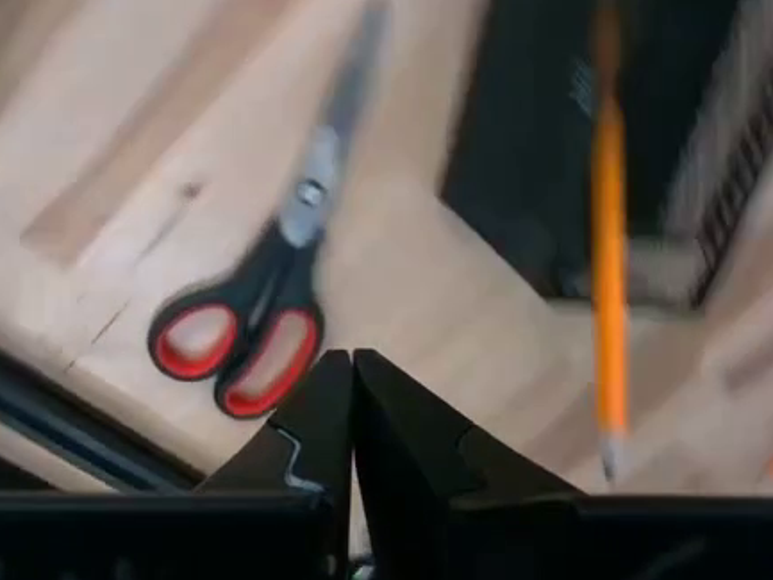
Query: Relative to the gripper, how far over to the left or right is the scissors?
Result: Probably 3.4 centimetres left.
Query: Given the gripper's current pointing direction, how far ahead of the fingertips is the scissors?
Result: Approx. 14.3 centimetres.
